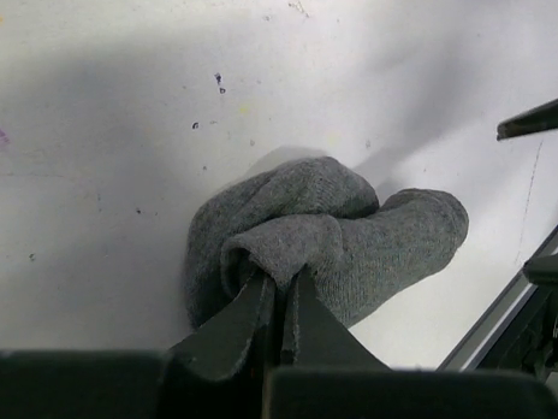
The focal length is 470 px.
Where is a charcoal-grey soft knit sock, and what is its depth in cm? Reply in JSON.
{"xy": [309, 213], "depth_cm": 15.7}
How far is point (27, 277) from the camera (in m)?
0.12
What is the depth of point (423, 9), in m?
0.21
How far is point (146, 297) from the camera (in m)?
0.14
